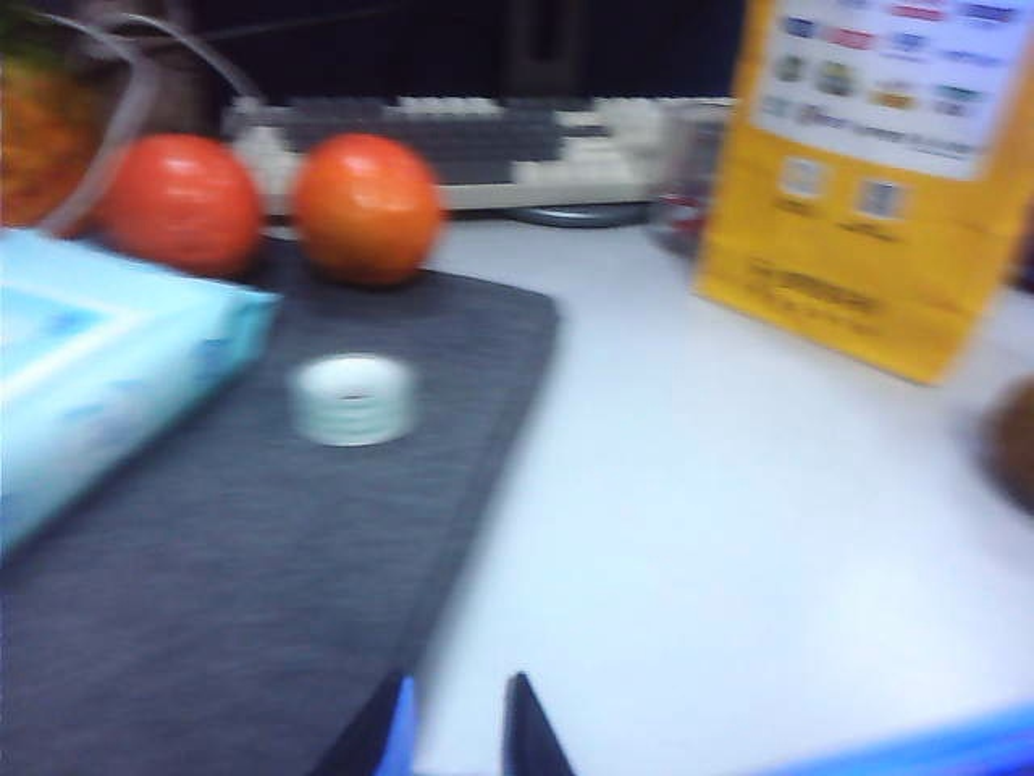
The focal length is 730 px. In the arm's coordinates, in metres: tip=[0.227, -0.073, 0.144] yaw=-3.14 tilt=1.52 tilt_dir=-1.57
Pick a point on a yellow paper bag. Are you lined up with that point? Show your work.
Yellow paper bag: at (878, 178)
Going straight down, the gripper lands: below the picture
Gap right in the picture ≈ 0.184 m
Gap up in the picture ≈ 0.317 m
Picture right, in the arm's axes = (cos(yaw), sin(yaw)) = (cos(-3.14), sin(-3.14)) = (-1.000, -0.002)
Picture up, in the arm's axes = (-sin(yaw), cos(yaw)) = (0.002, -1.000)
Move = gap right × picture right + gap up × picture up = 0.184 × (-1.000, -0.002) + 0.317 × (0.002, -1.000) = (-0.183, -0.317) m
Goal = tip + move = (0.227, -0.073) + (-0.183, -0.317) = (0.044, -0.390) m
Length of the move = √((-0.183)² + (-0.317)²) = 0.366 m
Lined up (within 0.02 m)? 0.366 ≥ 0.02, so no
